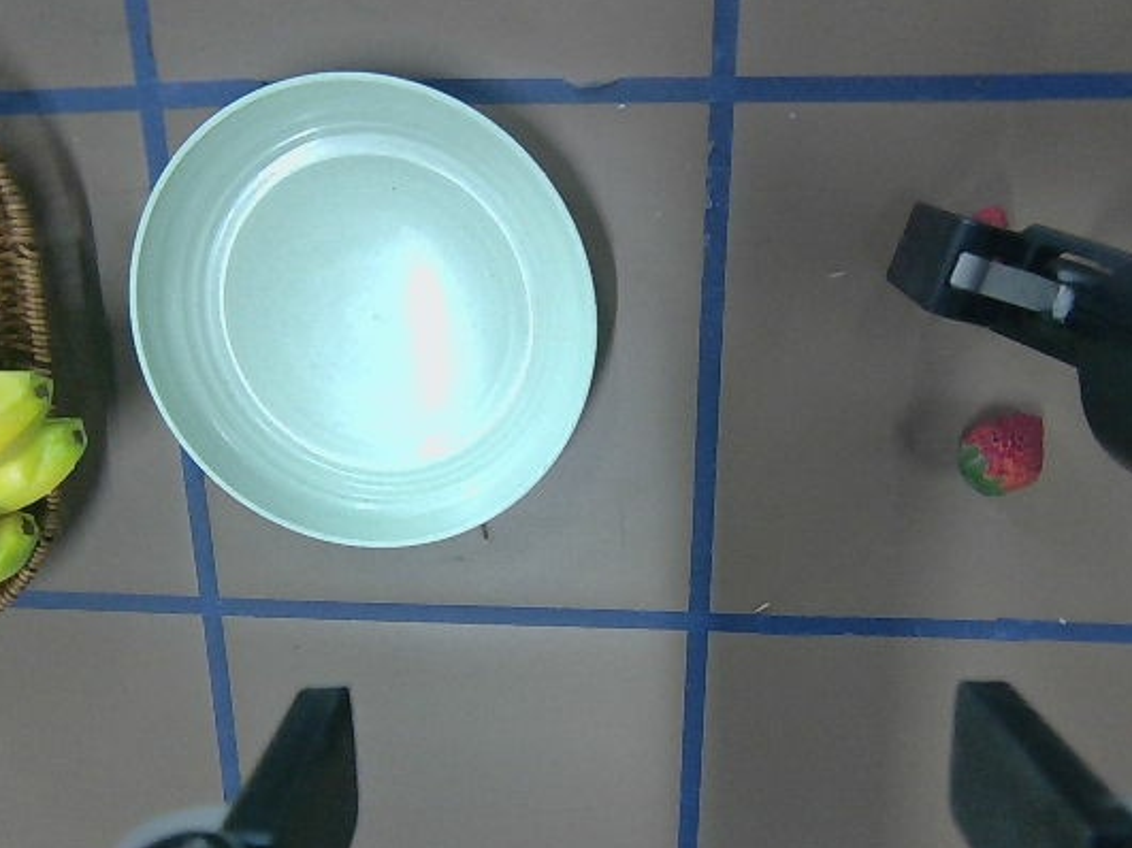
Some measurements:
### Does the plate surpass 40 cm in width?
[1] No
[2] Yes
[1]

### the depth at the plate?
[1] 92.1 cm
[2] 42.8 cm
[2]

